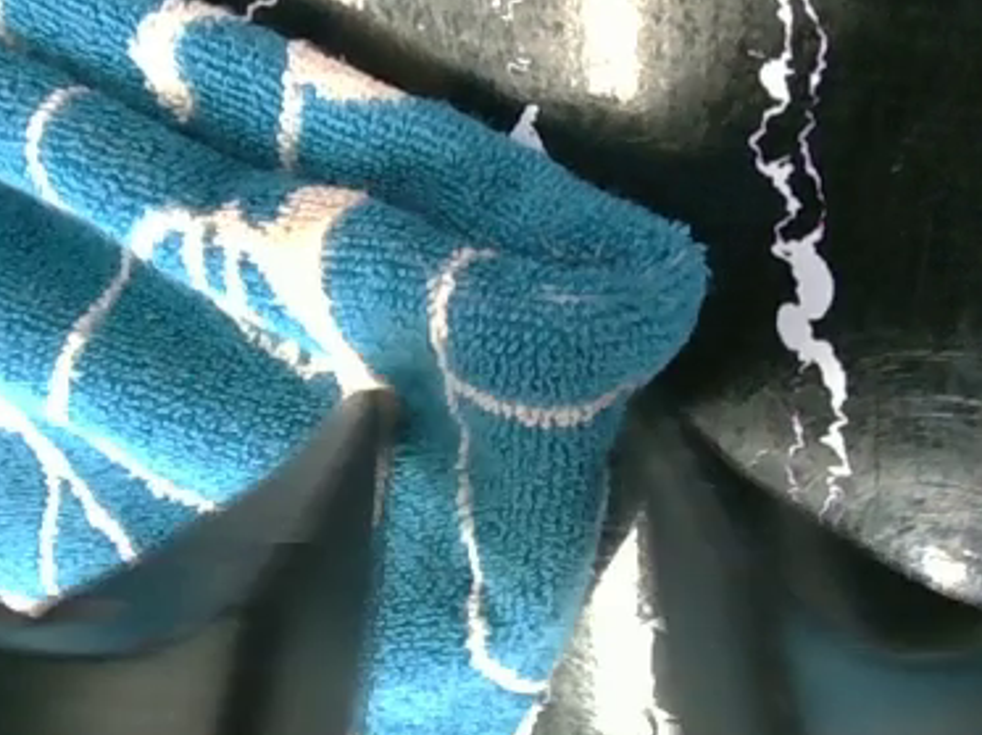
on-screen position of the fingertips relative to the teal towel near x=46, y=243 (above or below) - Below
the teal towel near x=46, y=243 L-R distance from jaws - Left: 7.2 cm
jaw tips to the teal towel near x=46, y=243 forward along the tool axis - 2.5 cm
